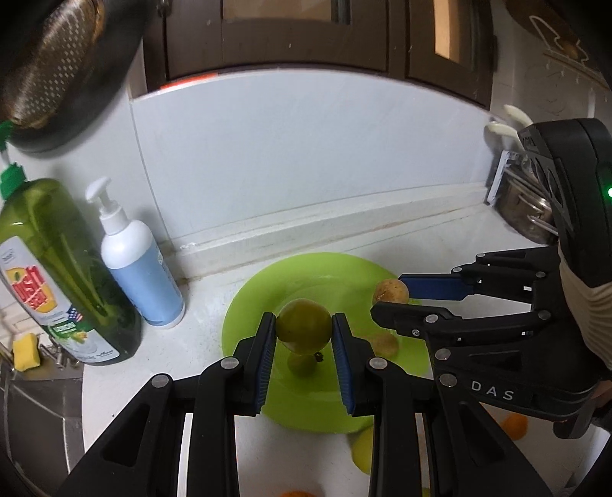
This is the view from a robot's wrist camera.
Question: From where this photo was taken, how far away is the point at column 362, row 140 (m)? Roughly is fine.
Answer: Approx. 0.29 m

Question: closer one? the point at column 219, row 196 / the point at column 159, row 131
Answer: The point at column 159, row 131

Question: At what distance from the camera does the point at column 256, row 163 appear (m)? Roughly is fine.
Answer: Approx. 0.26 m

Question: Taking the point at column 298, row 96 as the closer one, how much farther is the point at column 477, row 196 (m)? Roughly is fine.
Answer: Approx. 0.24 m

